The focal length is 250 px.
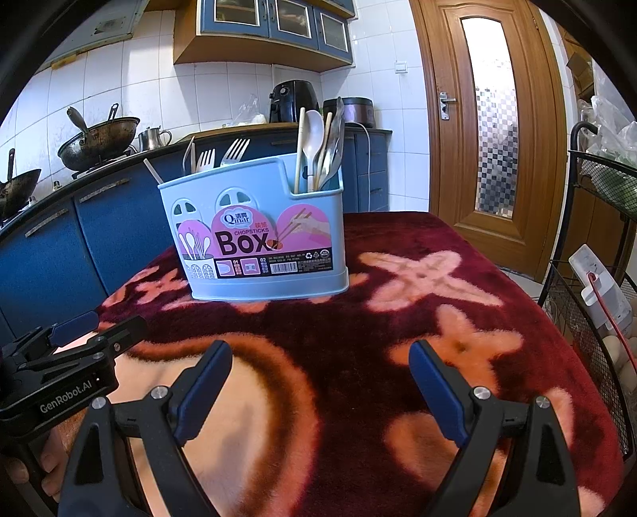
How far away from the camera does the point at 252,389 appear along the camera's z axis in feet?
0.479

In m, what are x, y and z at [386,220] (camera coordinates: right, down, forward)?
(0.126, -0.103, 0.436)

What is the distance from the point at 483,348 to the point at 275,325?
17.2cm

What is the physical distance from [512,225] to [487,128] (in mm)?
590

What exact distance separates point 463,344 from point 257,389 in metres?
0.151

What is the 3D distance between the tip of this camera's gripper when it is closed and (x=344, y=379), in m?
0.040

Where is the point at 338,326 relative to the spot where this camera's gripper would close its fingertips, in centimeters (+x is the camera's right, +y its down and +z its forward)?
(1.4, 0.5, 6.8)

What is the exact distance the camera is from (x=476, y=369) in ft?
0.440

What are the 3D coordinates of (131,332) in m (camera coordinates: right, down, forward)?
(-0.128, 0.039, 0.127)

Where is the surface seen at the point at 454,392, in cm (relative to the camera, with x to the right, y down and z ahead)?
(4.7, 4.1, 6.9)

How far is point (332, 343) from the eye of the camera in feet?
0.589

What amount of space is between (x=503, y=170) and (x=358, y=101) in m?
0.929

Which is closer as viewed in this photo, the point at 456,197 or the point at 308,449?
the point at 308,449

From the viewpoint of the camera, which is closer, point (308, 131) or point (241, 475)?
point (241, 475)

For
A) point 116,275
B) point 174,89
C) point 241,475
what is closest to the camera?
point 241,475

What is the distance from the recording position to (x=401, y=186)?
148.9 cm

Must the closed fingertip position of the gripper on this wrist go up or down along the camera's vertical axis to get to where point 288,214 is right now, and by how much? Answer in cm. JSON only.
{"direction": "up", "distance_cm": 9.2}

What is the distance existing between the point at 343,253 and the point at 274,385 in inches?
5.71

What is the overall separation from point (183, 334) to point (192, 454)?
123mm

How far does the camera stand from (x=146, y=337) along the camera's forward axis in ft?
0.637

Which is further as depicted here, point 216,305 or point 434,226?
point 434,226

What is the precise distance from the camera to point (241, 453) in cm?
10.5

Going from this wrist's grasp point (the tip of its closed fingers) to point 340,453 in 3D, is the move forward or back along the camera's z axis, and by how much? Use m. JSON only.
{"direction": "back", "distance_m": 0.025}

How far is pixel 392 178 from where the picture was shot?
4.938ft

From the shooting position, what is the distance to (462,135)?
105.9cm

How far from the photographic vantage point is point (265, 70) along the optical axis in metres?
1.076

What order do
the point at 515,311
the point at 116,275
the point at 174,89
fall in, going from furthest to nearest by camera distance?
the point at 174,89, the point at 116,275, the point at 515,311
